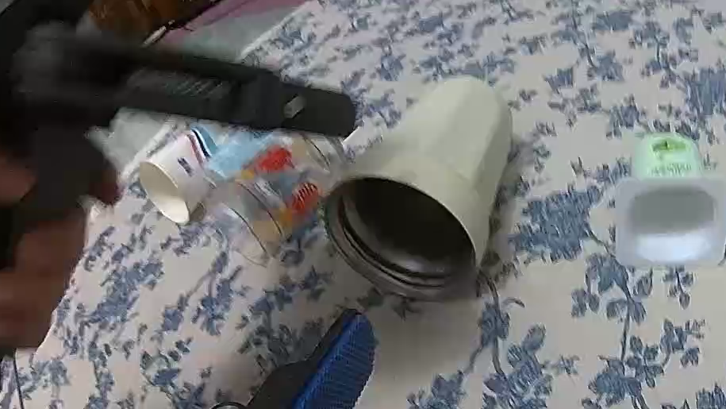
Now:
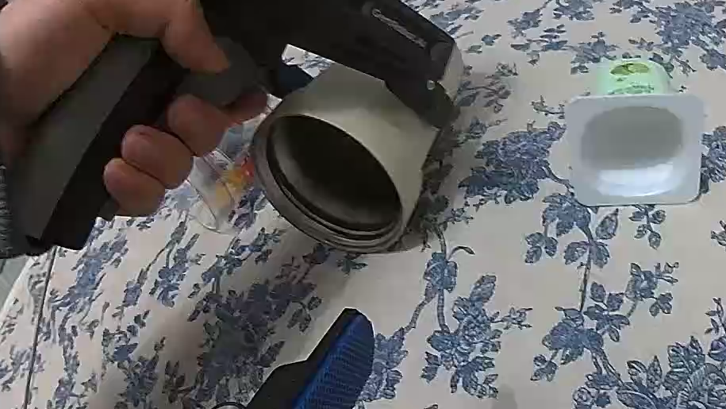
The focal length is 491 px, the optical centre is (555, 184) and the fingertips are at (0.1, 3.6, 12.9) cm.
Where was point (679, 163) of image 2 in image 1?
[709, 234]
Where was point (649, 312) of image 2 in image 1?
[680, 363]
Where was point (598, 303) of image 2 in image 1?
[636, 354]
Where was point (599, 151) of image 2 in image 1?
[640, 221]
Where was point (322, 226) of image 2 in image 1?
[385, 275]
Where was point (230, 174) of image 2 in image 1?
[280, 212]
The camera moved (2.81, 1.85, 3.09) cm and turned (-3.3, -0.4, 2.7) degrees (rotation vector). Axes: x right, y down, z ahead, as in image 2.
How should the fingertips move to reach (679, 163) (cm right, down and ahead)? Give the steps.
In image 1: (709, 234)
Lens distortion: too large to triangulate
Estimated depth ≈ 23.5 cm
Right of the camera ≈ 6.1 cm
Down from the camera ≈ -1.0 cm
From the fingertips = (right, down, depth) − fingertips = (6.1, -1.0, 23.5) − (0.1, 3.6, 12.9) = (6.0, -4.6, 10.6) cm
Between the fingers? no
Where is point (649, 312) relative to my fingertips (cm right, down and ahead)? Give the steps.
In image 1: (680, 363)
Lens distortion: too large to triangulate
Estimated depth ≈ 20.6 cm
Right of the camera ≈ 4.1 cm
Down from the camera ≈ 5.6 cm
From the fingertips = (right, down, depth) − fingertips = (4.1, 5.6, 20.6) − (0.1, 3.6, 12.9) = (4.0, 2.0, 7.7) cm
Between the fingers? no
